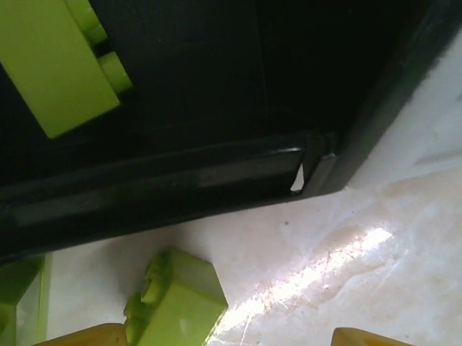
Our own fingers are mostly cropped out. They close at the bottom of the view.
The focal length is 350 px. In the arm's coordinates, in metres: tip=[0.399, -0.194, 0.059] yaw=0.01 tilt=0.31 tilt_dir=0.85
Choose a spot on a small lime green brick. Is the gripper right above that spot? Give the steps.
Small lime green brick: pixel (176, 324)
Where the gripper would land: (221, 320)
Offset right in the image: about -0.014 m
Offset up in the image: about 0.000 m
Image right, in the arm's axes = (cos(yaw), sin(yaw)) = (cos(0.01), sin(0.01)) = (1.000, 0.010)
Image up, in the arm's axes = (-sin(yaw), cos(yaw)) = (-0.010, 1.000)
Move = offset right * image right + offset up * image up = -0.014 * (1.000, 0.010) + 0.000 * (-0.010, 1.000) = (-0.014, 0.000) m
New position = tip + move = (0.399, -0.194) + (-0.014, 0.000) = (0.385, -0.194) m
Distance to move = sqrt((-0.014)^2 + 0.000^2) = 0.014 m
Lined up (within 0.02 m)? 0.014 < 0.02, so yes
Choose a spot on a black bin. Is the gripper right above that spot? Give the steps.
Black bin: pixel (171, 182)
Where the gripper would land: (221, 320)
Offset right in the image: about -0.014 m
Offset up in the image: about 0.043 m
Image right, in the arm's axes = (cos(yaw), sin(yaw)) = (cos(0.01), sin(0.01)) = (1.000, 0.010)
Image up, in the arm's axes = (-sin(yaw), cos(yaw)) = (-0.010, 1.000)
Move = offset right * image right + offset up * image up = -0.014 * (1.000, 0.010) + 0.043 * (-0.010, 1.000) = (-0.014, 0.043) m
New position = tip + move = (0.399, -0.194) + (-0.014, 0.043) = (0.385, -0.151) m
Distance to move = sqrt((-0.014)^2 + 0.043^2) = 0.045 m
Lined up (within 0.02 m)? 0.045 >= 0.02, so no
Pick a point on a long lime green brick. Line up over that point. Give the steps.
Long lime green brick: pixel (47, 62)
Where the gripper would land: (221, 320)
Offset right in the image: about -0.040 m
Offset up in the image: about 0.070 m
Image right, in the arm's axes = (cos(yaw), sin(yaw)) = (cos(0.01), sin(0.01)) = (1.000, 0.010)
Image up, in the arm's axes = (-sin(yaw), cos(yaw)) = (-0.010, 1.000)
Move = offset right * image right + offset up * image up = -0.040 * (1.000, 0.010) + 0.070 * (-0.010, 1.000) = (-0.041, 0.070) m
New position = tip + move = (0.399, -0.194) + (-0.041, 0.070) = (0.358, -0.124) m
Distance to move = sqrt((-0.041)^2 + 0.070^2) = 0.081 m
Already lined up (within 0.02 m)? 0.081 >= 0.02, so no
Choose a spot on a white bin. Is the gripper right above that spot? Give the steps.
White bin: pixel (446, 98)
Where the gripper would land: (221, 320)
Offset right in the image: about 0.042 m
Offset up in the image: about 0.062 m
Image right, in the arm's axes = (cos(yaw), sin(yaw)) = (cos(0.01), sin(0.01)) = (1.000, 0.010)
Image up, in the arm's axes = (-sin(yaw), cos(yaw)) = (-0.010, 1.000)
Move = offset right * image right + offset up * image up = 0.042 * (1.000, 0.010) + 0.062 * (-0.010, 1.000) = (0.041, 0.062) m
New position = tip + move = (0.399, -0.194) + (0.041, 0.062) = (0.440, -0.132) m
Distance to move = sqrt(0.041^2 + 0.062^2) = 0.074 m
Lined up (within 0.02 m)? 0.074 >= 0.02, so no
